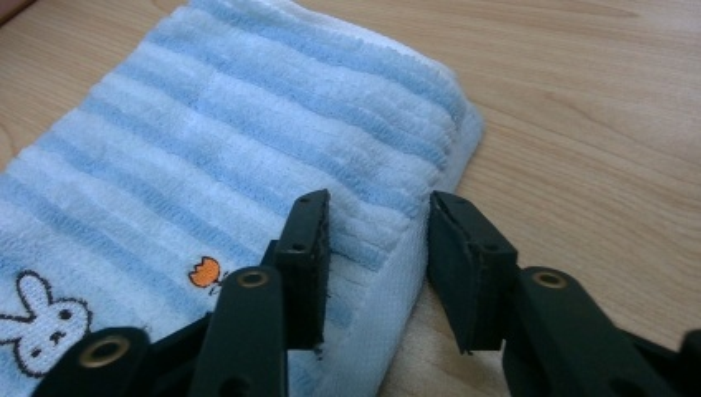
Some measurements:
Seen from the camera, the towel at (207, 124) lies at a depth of 0.121 m.
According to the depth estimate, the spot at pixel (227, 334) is 0.052 m from the camera.
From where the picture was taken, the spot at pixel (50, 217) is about 0.104 m away.
